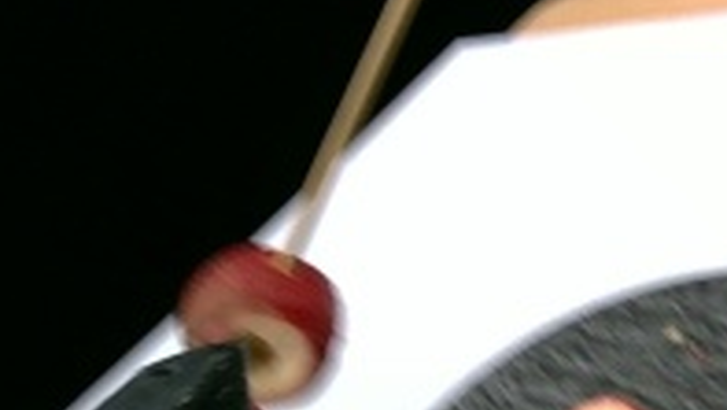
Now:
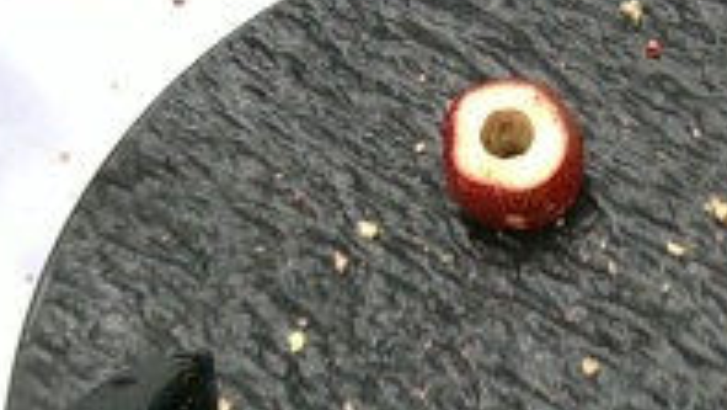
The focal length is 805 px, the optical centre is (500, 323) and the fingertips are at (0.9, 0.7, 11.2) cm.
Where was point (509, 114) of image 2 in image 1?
out of view
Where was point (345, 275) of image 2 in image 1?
out of view
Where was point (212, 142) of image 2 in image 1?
out of view
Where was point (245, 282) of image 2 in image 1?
out of view
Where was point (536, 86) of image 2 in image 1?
[615, 398]
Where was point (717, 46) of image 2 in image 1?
out of view
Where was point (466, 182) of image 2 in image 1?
out of view
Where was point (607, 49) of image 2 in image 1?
[666, 368]
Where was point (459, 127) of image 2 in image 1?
out of view
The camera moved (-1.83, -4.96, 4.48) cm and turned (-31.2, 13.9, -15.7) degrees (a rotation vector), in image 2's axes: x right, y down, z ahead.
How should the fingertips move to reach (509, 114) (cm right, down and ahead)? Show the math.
Match in image 1: out of view, so can't triangulate
Depth by eye ≈ 16.3 cm
Right of the camera = (x − centre x) × depth ÷ focal length = (509 − 500) × 16.3 ÷ 805 = 0.2 cm
Down from the camera = (y − centre y) × depth ÷ focal length = (114 − 323) × 16.3 ÷ 805 = -4.2 cm
From the fingertips = (right, down, depth) − fingertips = (0.2, -4.2, 16.3) − (0.9, 0.7, 11.2) = (-0.7, -4.9, 5.1) cm
Would closing now pinch that exact spot? no
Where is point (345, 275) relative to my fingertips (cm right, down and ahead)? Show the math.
Match in image 1: out of view, so can't triangulate
Depth by eye ≈ 17.8 cm
Right of the camera = (x − centre x) × depth ÷ focal length = (345 − 500) × 17.8 ÷ 805 = -3.4 cm
Down from the camera = (y − centre y) × depth ÷ focal length = (275 − 323) × 17.8 ÷ 805 = -1.1 cm
From the fingertips = (right, down, depth) − fingertips = (-3.4, -1.1, 17.8) − (0.9, 0.7, 11.2) = (-4.3, -1.8, 6.6) cm
Would closing now pinch that exact spot? no
